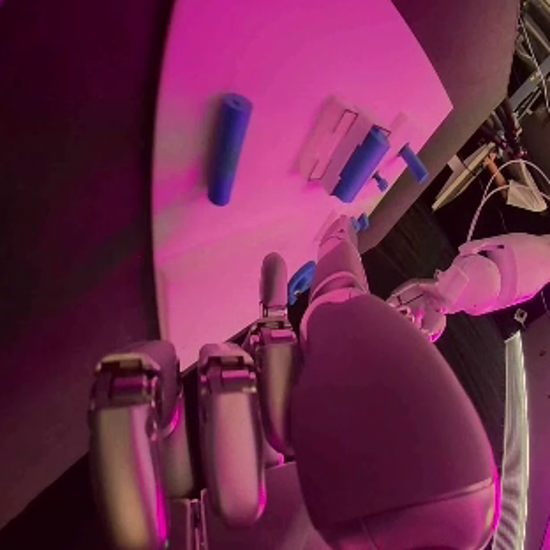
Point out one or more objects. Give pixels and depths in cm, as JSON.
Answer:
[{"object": "blue bar", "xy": [362, 163], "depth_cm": 18.0}, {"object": "short blue peg", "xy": [228, 145], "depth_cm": 10.8}]

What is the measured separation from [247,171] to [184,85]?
6.9 centimetres

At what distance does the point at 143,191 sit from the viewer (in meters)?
0.12

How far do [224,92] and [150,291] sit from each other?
12.6 centimetres

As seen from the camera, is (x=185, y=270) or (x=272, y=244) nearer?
(x=185, y=270)

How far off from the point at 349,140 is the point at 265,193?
7.2 centimetres

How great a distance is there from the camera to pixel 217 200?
131 mm

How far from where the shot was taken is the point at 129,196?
111 mm

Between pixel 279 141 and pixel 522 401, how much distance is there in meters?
3.02

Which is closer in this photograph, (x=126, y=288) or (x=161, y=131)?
(x=161, y=131)

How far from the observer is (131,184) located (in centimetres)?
10.7

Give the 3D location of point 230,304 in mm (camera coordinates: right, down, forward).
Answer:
(-56, 28, 292)

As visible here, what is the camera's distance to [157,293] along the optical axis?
17.3 cm

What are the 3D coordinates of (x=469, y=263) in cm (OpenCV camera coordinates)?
(32.1, -2.7, 30.9)

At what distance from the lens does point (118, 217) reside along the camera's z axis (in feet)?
0.37

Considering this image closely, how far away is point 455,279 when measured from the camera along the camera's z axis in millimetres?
315

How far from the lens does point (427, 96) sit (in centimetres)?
20.3

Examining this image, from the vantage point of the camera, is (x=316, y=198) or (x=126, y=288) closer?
(x=126, y=288)
